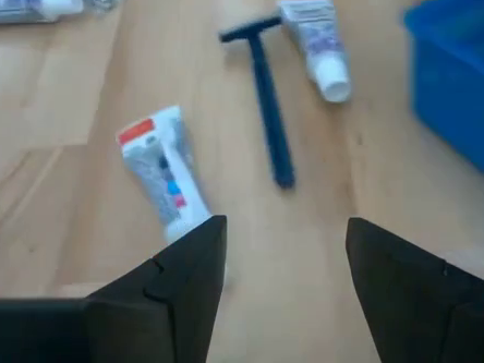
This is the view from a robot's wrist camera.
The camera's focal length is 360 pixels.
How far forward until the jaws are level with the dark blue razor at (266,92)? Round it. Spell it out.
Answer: ten centimetres
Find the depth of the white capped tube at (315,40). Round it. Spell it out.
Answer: twenty centimetres
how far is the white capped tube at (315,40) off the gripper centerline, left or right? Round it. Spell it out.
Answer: right: two centimetres
